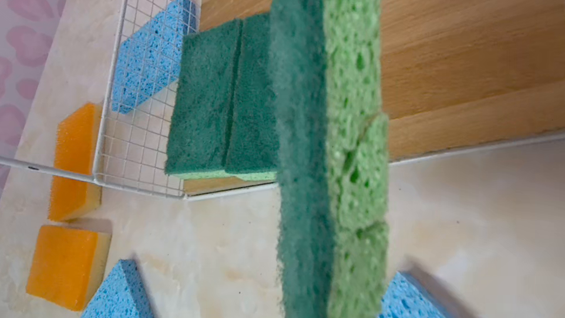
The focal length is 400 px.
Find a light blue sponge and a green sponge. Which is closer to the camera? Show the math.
Light blue sponge: pixel (146, 72), depth ≈ 40.4 cm
Green sponge: pixel (205, 94), depth ≈ 31.1 cm
Depths: 31.1 < 40.4
Answer: green sponge
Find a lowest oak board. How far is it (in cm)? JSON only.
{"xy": [483, 82], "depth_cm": 20.9}
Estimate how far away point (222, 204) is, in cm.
32.0
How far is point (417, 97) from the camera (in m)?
0.228
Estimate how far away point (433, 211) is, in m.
0.223
